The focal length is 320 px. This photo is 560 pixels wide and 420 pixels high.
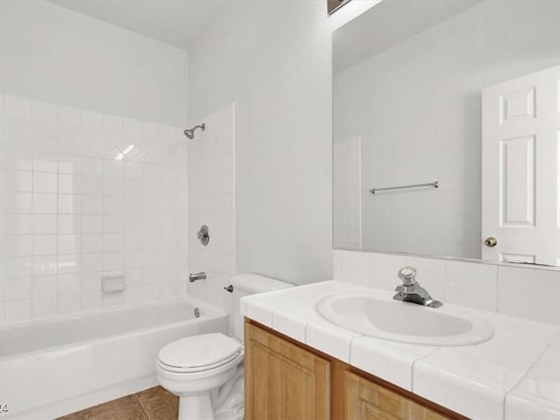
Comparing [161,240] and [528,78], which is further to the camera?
[161,240]

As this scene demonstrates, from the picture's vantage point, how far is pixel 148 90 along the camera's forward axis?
105 inches

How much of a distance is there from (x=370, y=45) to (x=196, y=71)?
71.8 inches

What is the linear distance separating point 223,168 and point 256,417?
165 centimetres

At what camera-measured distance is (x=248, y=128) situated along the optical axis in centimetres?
205

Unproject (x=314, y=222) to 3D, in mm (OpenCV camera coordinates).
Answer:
(167, 61, 1598)

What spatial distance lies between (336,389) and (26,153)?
245cm

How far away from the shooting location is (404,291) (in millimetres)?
1089

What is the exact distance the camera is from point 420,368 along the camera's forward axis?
24.9 inches

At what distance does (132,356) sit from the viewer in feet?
6.13

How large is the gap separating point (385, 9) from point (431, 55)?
299mm

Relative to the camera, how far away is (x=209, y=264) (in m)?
2.51

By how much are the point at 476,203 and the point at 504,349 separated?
49 centimetres

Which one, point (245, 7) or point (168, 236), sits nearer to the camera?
point (245, 7)

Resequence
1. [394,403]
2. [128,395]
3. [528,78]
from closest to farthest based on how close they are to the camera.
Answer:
[394,403] → [528,78] → [128,395]

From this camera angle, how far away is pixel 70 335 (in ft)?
7.23

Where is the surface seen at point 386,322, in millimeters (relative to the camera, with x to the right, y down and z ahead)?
(364, 386, 1110)

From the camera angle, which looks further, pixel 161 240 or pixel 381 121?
pixel 161 240

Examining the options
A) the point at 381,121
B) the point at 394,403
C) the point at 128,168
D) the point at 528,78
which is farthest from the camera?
the point at 128,168

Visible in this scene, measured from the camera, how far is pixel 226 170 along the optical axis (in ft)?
7.55

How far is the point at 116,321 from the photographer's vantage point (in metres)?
2.41

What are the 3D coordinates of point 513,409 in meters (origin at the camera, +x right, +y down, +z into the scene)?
(0.37, 0.32, 0.53)

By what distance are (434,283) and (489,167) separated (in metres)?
0.42
